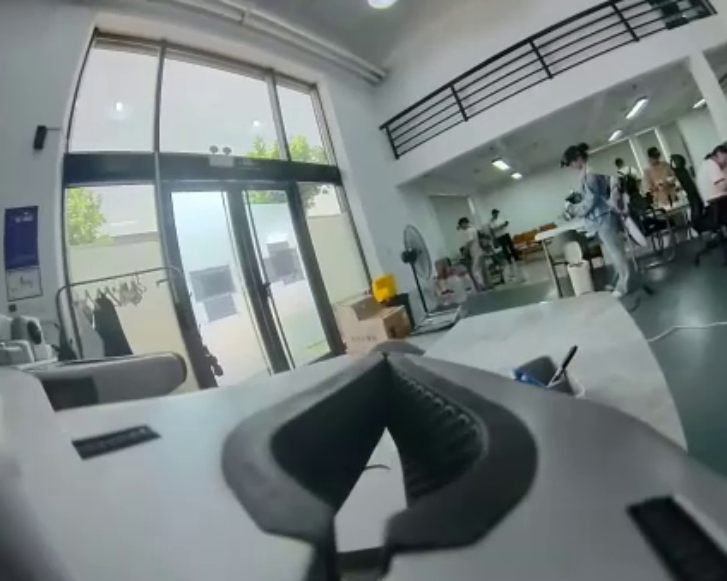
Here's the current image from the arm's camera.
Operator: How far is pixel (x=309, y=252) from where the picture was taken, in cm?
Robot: about 323 centimetres
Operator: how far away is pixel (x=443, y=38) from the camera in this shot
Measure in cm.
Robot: about 295 centimetres
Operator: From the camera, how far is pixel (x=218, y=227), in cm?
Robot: about 250 centimetres
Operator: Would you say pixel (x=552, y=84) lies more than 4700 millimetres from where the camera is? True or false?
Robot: false
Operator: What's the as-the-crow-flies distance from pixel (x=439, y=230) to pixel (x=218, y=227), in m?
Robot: about 4.23 metres
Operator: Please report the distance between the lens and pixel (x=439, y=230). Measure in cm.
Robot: about 523 centimetres
